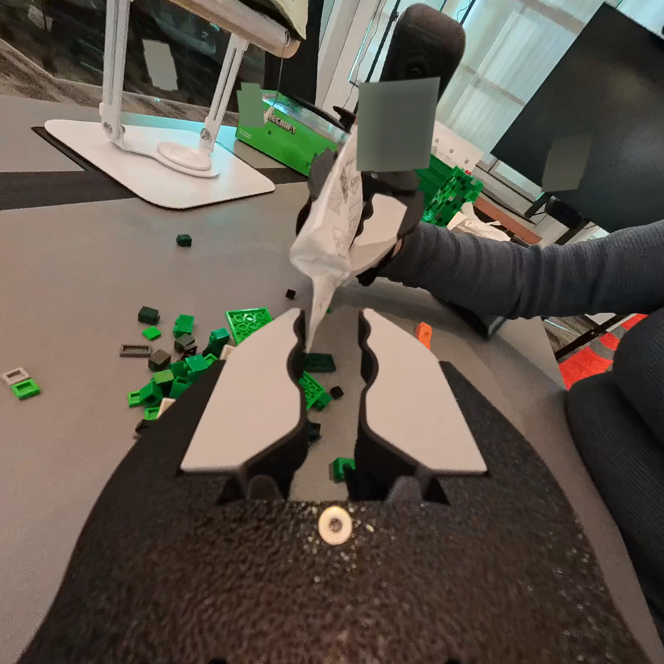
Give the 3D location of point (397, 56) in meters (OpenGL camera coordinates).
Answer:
(0.042, 0.174, -0.176)

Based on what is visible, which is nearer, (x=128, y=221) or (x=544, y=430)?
(x=128, y=221)

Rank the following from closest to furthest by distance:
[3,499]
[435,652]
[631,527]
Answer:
[435,652] → [3,499] → [631,527]

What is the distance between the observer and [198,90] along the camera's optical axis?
2.78 meters

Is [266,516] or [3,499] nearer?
[266,516]

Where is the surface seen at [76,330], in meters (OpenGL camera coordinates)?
(-0.154, 0.001, -0.168)

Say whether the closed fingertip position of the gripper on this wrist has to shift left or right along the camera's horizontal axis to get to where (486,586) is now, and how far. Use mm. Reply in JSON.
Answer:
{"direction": "right", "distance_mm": 24}

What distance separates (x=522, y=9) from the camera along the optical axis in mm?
2896

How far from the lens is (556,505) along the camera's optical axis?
0.06m

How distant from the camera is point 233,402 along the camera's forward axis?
0.08 meters

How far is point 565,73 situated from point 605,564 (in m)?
3.17

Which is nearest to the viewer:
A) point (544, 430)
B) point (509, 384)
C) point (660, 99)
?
point (544, 430)

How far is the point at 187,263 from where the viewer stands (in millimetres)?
248

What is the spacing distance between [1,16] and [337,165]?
3.65 meters

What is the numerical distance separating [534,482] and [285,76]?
1.54 metres

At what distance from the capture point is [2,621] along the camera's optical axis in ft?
0.31

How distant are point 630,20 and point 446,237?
3.08 m

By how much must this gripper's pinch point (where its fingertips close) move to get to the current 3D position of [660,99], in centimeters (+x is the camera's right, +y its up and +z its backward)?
(230.4, 162.1, -181.1)

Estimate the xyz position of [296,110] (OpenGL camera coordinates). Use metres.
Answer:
(-0.071, 0.443, -0.558)

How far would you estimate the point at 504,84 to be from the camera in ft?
10.51

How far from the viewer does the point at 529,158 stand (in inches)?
93.33

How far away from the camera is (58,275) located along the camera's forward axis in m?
0.19

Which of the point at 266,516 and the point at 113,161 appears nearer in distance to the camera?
the point at 266,516

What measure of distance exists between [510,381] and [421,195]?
0.909 ft

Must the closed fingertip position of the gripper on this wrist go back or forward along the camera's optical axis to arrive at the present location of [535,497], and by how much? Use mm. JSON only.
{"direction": "back", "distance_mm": 86}

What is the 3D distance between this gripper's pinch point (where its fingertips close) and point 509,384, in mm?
327

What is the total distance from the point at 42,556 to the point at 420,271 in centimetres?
34.9
